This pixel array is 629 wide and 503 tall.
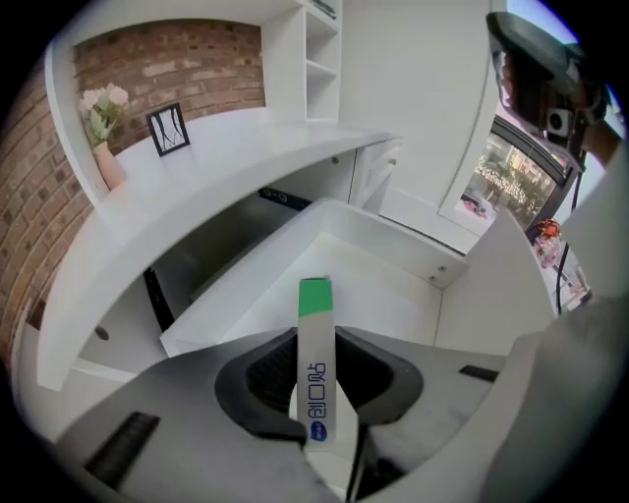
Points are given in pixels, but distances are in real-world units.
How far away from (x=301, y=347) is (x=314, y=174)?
0.297m

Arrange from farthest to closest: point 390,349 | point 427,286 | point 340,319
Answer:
point 427,286, point 340,319, point 390,349

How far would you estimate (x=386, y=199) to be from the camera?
3.321ft

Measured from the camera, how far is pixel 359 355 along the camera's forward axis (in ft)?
0.220

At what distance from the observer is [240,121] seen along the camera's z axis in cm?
48.8

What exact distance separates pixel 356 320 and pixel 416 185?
102.9 centimetres

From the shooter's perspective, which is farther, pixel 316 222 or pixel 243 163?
pixel 316 222

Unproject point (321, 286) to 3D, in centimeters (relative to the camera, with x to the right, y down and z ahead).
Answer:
(0.4, 2.5, 10.4)

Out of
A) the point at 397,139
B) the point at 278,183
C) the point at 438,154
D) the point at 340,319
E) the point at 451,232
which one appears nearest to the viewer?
the point at 340,319

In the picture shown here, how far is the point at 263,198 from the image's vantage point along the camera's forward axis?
407 mm

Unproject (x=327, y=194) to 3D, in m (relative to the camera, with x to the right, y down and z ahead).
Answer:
(0.023, -0.121, 0.300)

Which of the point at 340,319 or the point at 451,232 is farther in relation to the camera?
the point at 451,232

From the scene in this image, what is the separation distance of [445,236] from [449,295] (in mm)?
1020

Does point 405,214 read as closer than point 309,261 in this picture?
No

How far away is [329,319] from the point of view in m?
0.095

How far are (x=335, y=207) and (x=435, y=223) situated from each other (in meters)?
1.037

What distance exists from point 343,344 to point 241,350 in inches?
2.30

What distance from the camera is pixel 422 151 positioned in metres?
0.694

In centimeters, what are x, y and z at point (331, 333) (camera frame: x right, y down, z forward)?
(1.0, 5.5, 9.1)

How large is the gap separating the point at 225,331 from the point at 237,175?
0.213 metres

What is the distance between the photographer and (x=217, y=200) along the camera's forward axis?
0.063 meters

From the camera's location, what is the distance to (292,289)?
23.3cm

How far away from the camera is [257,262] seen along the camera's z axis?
18.8cm
